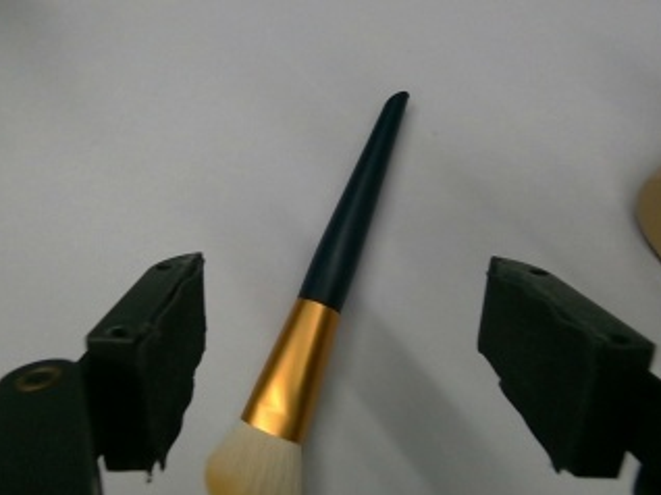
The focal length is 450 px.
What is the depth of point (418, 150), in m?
0.189
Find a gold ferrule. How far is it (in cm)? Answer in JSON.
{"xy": [279, 410], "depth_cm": 15.1}
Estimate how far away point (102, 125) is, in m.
0.215
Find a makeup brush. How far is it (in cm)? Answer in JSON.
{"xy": [254, 462], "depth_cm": 14.4}
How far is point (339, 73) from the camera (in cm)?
20.6
